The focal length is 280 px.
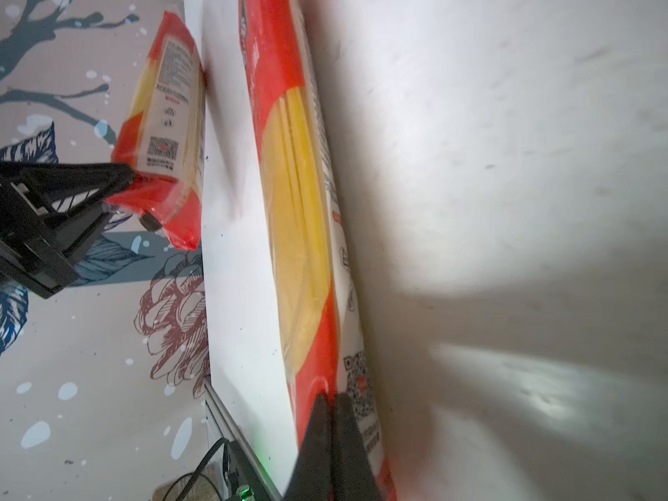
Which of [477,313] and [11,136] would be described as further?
[11,136]

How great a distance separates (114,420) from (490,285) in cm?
62.6

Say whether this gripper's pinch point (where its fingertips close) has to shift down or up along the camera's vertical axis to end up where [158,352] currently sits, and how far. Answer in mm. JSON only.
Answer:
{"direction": "down", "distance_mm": 124}

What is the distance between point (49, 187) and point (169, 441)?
1.607 feet

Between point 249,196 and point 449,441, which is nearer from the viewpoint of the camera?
point 449,441

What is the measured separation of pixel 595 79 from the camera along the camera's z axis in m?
0.061

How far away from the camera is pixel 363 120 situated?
123 millimetres

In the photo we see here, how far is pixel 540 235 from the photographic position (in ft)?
0.238

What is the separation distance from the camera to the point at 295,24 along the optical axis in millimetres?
127

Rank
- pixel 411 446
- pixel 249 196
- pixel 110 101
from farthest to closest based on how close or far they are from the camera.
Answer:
pixel 110 101 → pixel 249 196 → pixel 411 446

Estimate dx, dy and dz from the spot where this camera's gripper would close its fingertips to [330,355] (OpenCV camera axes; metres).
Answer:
(0.000, -0.015, 0.002)

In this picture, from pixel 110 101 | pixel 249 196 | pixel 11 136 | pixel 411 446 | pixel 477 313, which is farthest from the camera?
pixel 110 101

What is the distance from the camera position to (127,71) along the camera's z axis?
508 mm

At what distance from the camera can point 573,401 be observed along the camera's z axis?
0.071m

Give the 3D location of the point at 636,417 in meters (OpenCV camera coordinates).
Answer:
(0.066, 0.034, 0.062)

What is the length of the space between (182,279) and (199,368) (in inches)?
6.44

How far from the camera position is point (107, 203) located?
22.1cm

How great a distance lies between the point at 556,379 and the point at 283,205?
101 mm

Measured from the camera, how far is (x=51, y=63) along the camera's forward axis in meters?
0.452

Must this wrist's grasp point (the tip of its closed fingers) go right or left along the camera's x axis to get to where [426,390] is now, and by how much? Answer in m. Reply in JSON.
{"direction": "right", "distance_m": 0.037}

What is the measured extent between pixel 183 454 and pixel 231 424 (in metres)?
0.246

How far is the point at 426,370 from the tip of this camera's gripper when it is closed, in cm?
4.0

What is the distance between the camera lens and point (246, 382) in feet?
1.036

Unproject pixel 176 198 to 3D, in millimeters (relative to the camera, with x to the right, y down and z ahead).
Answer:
(-148, -46, 263)

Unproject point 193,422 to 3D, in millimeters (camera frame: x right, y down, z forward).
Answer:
(-268, 308, 539)

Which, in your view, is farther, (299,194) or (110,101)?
(110,101)

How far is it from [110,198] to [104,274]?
34.2 cm
